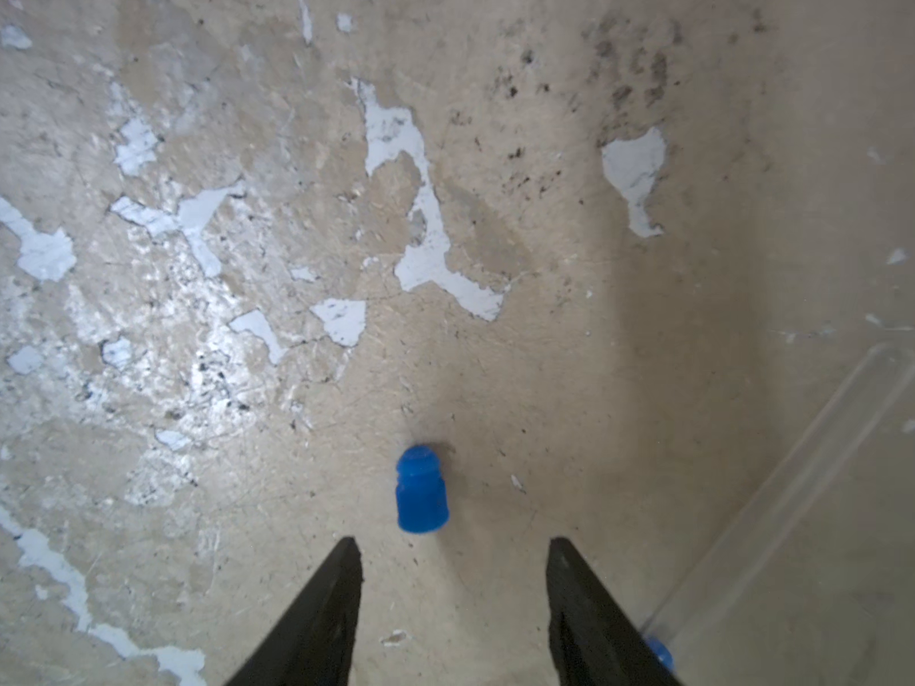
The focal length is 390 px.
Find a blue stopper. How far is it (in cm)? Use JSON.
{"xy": [422, 491], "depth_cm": 11.5}
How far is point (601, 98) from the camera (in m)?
0.111
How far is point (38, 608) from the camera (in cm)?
11.6
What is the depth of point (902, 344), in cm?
15.0
